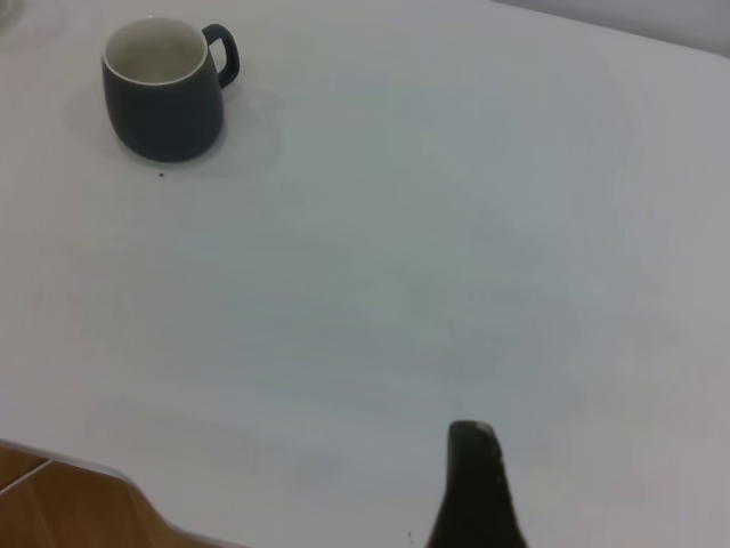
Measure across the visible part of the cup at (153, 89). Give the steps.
Actual size ≈ 9.2 cm
Opposite edges: (103, 83), (221, 97)
Size in pixels = √((221 - 103)² + (97 - 83)²) = 119 px
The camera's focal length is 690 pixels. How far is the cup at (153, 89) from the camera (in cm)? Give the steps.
Distance from the camera = focal length · actual size / size in pixels = 690 · 9.2 / 119 = 53.3 cm
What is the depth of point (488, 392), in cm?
50.4
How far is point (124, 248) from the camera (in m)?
0.55
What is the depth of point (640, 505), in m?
0.47
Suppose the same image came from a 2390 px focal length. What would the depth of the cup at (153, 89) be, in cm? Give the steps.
Distance from the camera = focal length · actual size / size in pixels = 2390 · 9.2 / 119 = 184.8 cm
